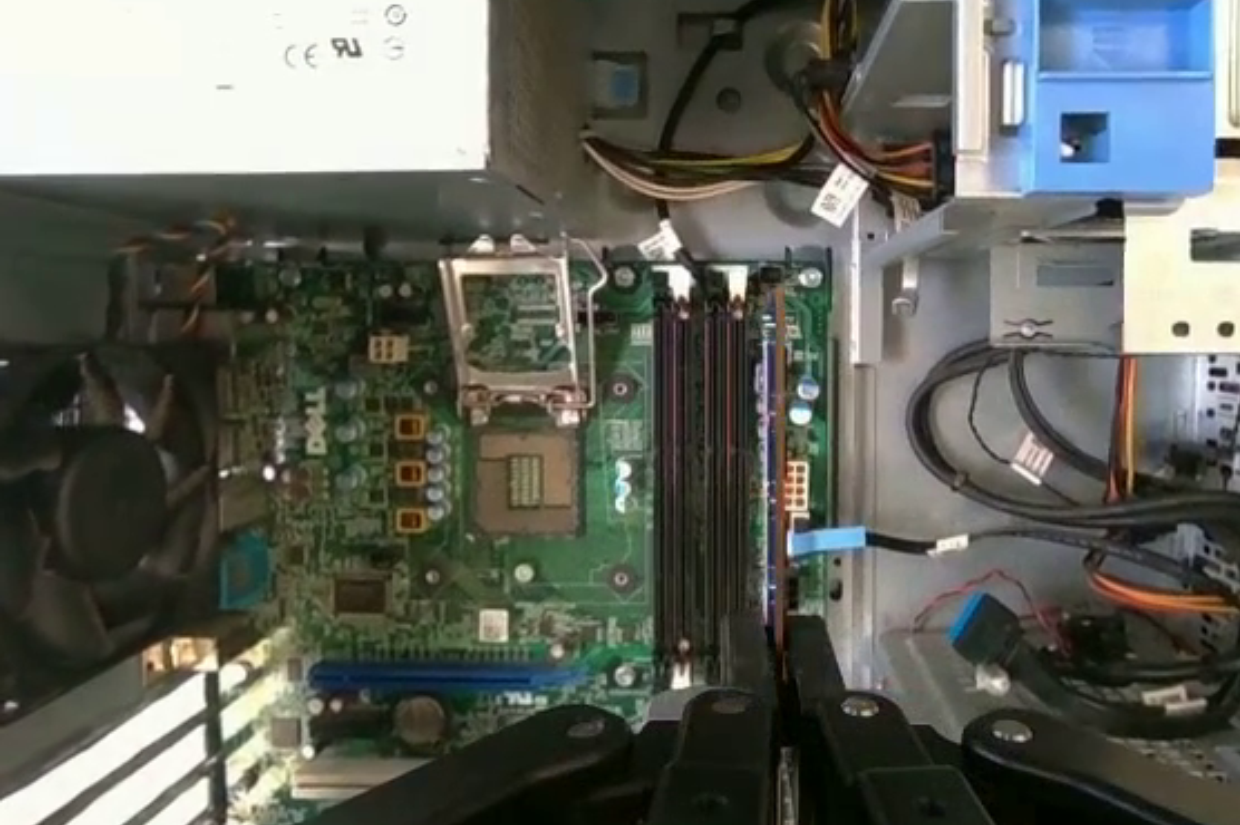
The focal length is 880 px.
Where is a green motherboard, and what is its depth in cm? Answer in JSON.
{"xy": [453, 576], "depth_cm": 35.0}
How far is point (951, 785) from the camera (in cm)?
9.3
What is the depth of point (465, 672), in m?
0.342
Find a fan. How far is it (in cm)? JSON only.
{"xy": [105, 442], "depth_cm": 24.7}
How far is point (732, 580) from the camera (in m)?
0.342
